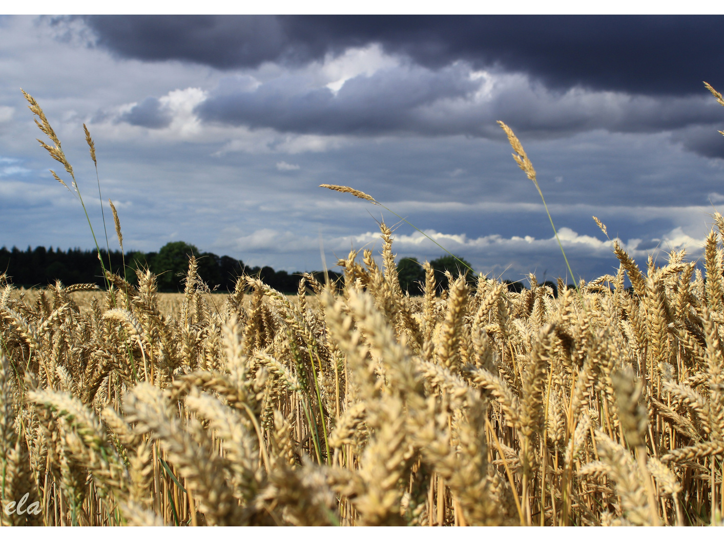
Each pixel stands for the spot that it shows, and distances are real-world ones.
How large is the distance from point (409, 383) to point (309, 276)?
176cm

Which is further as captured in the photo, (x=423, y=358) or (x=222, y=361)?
(x=222, y=361)

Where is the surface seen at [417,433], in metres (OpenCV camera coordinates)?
(0.08, 0.23, 0.65)

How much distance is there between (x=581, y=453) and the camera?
1829 mm

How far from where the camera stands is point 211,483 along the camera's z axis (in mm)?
694

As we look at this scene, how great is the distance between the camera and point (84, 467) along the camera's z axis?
4.03 ft

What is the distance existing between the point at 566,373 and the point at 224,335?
1866 millimetres

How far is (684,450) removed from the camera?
1.63m

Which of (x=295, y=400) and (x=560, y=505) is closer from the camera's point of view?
(x=560, y=505)

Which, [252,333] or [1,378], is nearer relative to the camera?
[1,378]

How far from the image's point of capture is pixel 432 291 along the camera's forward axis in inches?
71.2

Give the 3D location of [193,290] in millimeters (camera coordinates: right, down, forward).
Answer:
(-1326, 154, 3593)

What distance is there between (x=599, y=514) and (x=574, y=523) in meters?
0.32

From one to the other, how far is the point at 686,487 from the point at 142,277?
115 inches

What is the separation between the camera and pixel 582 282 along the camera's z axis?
13.0 feet

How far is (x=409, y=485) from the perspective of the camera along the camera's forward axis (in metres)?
1.86

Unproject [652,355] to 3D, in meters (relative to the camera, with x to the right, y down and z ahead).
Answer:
(1.50, 0.43, 2.29)

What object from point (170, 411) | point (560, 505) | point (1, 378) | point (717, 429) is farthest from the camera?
point (560, 505)

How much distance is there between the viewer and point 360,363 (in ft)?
2.14

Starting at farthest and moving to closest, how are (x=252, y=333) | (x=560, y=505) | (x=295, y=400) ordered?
(x=295, y=400) > (x=252, y=333) > (x=560, y=505)

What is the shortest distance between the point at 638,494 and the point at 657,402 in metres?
1.41

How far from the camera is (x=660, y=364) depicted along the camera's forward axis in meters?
1.99

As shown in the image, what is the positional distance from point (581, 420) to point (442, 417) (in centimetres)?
128
